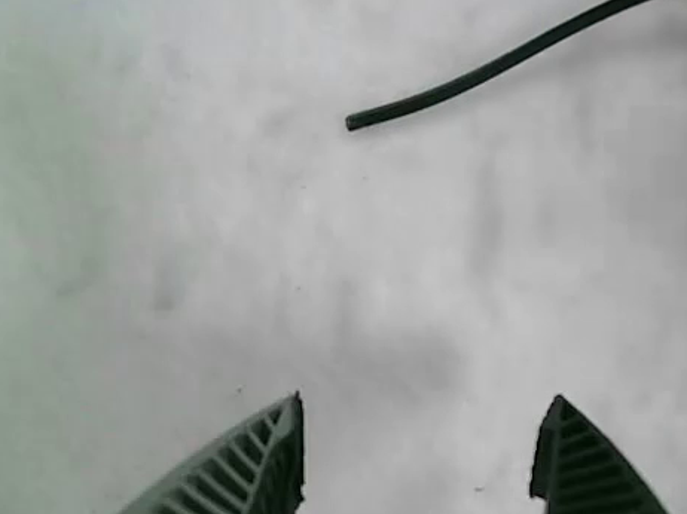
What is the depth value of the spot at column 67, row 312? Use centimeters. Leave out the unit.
17.2
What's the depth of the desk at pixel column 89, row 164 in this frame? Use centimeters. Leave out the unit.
17.6
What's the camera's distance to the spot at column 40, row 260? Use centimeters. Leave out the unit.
17.5
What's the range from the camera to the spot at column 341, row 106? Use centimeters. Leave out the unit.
16.6
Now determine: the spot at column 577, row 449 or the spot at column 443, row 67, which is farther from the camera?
spot at column 443, row 67
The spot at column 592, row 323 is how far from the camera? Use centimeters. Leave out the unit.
14.9
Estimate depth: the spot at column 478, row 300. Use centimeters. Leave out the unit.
15.4
